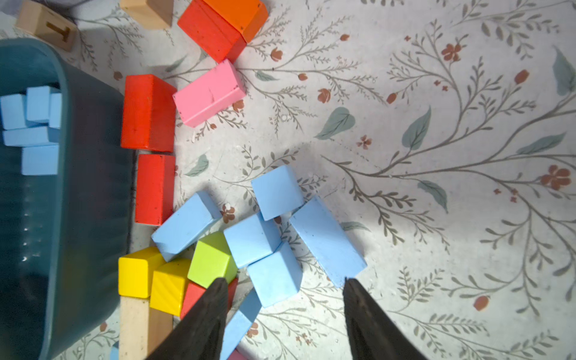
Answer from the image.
1. If a sheet slid horizontally across the camera's lens and covered the blue block @ [321, 231] before the blue cube @ [181, 230], which side did it come in from, left or right?
right
2. Which side of the blue cube @ [181, 230], right or left as the camera sees it, would you poke so that it slides closer to the blue block @ [321, 231]?
left
